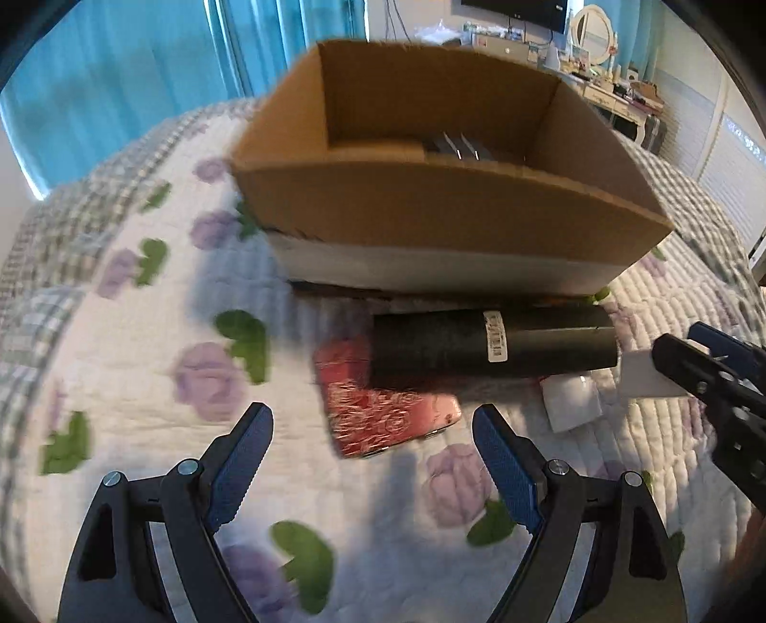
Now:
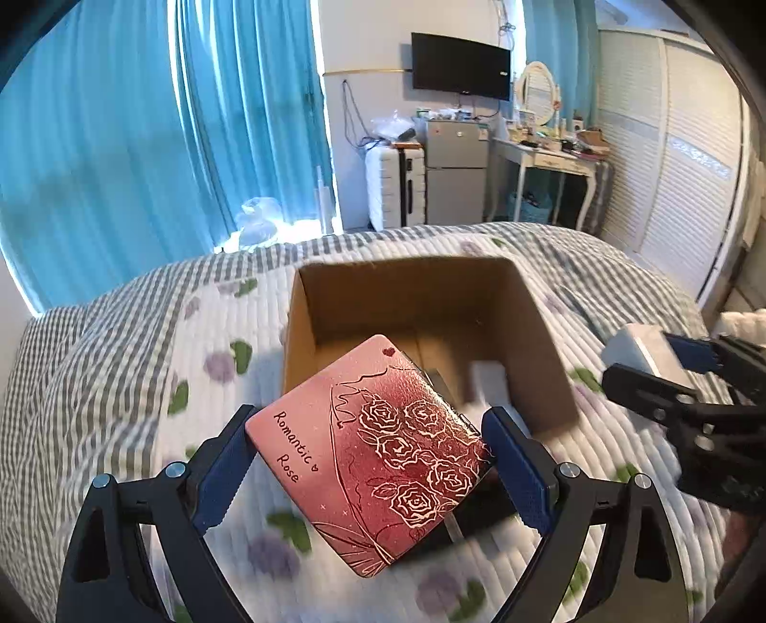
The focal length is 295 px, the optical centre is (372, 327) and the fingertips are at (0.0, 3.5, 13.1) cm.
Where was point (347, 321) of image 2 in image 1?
[373, 123]
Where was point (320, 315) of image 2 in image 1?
[339, 104]
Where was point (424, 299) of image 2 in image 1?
[466, 105]
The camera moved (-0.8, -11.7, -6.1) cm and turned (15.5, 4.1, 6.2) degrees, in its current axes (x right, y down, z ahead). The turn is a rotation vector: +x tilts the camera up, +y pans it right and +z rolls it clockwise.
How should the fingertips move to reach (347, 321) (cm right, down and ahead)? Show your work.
In image 1: (373, 123)
Lens distortion: too large to triangulate
Depth ≈ 32.2 cm
Right of the camera = (x - centre x) · depth / focal length = (347 - 372) · 32.2 / 295 = -2.7 cm
Down from the camera = (y - centre y) · depth / focal length = (321 - 327) · 32.2 / 295 = -0.7 cm
Offset = (right, down, depth) - fingertips = (-2.7, -0.7, 32.2) - (0.0, 3.5, 13.1) = (-2.7, -4.2, 19.1) cm
Between the fingers? no
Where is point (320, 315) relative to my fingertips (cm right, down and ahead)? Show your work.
In image 1: (339, 104)
Lens distortion: too large to triangulate
Depth ≈ 30.5 cm
Right of the camera = (x - centre x) · depth / focal length = (320 - 372) · 30.5 / 295 = -5.4 cm
Down from the camera = (y - centre y) · depth / focal length = (315 - 327) · 30.5 / 295 = -1.2 cm
Offset = (right, down, depth) - fingertips = (-5.4, -1.2, 30.5) - (0.0, 3.5, 13.1) = (-5.4, -4.7, 17.4) cm
Between the fingers? no
